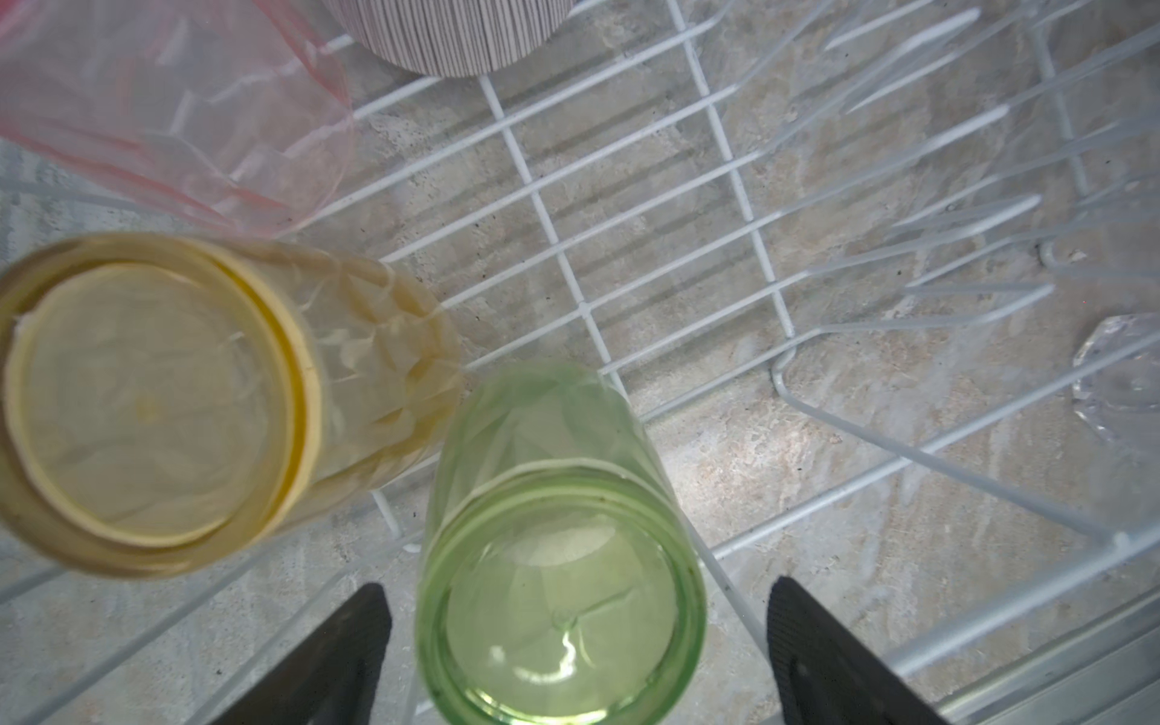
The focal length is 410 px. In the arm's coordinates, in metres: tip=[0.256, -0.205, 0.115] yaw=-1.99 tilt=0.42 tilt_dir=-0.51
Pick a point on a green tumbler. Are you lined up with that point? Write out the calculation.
Green tumbler: pixel (562, 612)
Spot straight below the gripper: (567, 607)
Error right in the picture ≈ -0.002 m
Error up in the picture ≈ 0.004 m
Picture right, in the arm's axes = (cos(yaw), sin(yaw)) = (cos(-1.99), sin(-1.99)) = (-0.407, -0.913)
Picture up, in the arm's axes = (-sin(yaw), cos(yaw)) = (0.913, -0.407)
Move = error right · picture right + error up · picture up = -0.002 · (-0.407, -0.913) + 0.004 · (0.913, -0.407) = (0.004, 0.000) m
Goal = tip + move = (0.256, -0.205) + (0.004, 0.000) = (0.260, -0.205) m
Length of the move = √(0.004² + 0.000²) = 0.004 m
Lined up (within 0.02 m)? 0.004 < 0.02, so yes
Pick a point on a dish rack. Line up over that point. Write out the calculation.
Dish rack: pixel (751, 313)
Spot straight below the gripper: (567, 607)
Error right in the picture ≈ 0.095 m
Error up in the picture ≈ 0.072 m
Picture right, in the arm's axes = (cos(yaw), sin(yaw)) = (cos(-1.99), sin(-1.99)) = (-0.407, -0.913)
Picture up, in the arm's axes = (-sin(yaw), cos(yaw)) = (0.913, -0.407)
Move = error right · picture right + error up · picture up = 0.095 · (-0.407, -0.913) + 0.072 · (0.913, -0.407) = (0.027, -0.116) m
Goal = tip + move = (0.256, -0.205) + (0.027, -0.116) = (0.283, -0.321) m
Length of the move = √(0.027² + (-0.116)²) = 0.119 m
Already lined up (within 0.02 m)? 0.119 ≥ 0.02, so no
